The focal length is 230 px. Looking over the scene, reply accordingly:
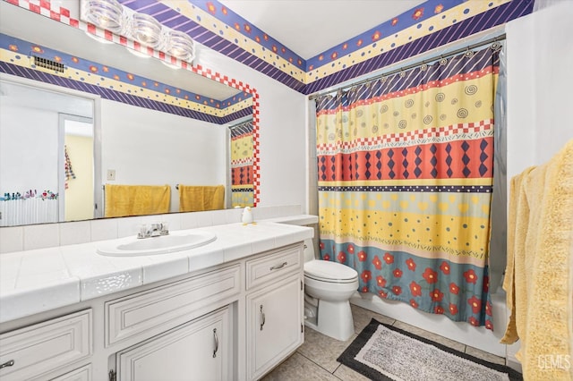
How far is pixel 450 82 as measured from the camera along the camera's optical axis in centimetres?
160

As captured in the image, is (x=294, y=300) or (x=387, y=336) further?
(x=387, y=336)

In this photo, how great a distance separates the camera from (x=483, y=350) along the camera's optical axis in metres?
1.54

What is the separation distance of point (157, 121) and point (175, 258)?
0.95 m

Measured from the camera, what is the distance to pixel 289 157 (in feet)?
7.42

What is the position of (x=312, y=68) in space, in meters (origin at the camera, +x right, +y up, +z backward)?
(0.28, 1.30, -2.43)

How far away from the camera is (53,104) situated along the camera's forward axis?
1057 millimetres

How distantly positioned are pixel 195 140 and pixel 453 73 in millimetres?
1852

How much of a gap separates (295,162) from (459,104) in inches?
54.3

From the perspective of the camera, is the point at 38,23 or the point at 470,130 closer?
the point at 38,23

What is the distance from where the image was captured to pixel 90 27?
1.18 m

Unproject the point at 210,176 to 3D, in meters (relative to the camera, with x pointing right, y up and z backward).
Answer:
(-0.54, 0.10, -1.63)

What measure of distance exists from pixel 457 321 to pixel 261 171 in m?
1.84

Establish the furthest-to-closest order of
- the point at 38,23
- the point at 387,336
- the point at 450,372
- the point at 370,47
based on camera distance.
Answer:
1. the point at 370,47
2. the point at 387,336
3. the point at 450,372
4. the point at 38,23

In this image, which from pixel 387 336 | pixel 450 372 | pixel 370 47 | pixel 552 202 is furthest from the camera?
pixel 370 47

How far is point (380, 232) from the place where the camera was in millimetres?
1943

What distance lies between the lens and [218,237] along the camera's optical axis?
124 cm

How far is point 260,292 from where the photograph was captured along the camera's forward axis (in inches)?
47.0

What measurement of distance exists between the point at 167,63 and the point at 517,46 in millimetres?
2132

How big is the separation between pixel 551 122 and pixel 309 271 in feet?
5.08

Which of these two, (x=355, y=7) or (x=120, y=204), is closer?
(x=120, y=204)

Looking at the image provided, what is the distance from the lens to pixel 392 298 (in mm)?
1879

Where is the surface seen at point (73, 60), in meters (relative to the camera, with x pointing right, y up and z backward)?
(-1.03, 0.63, -1.11)
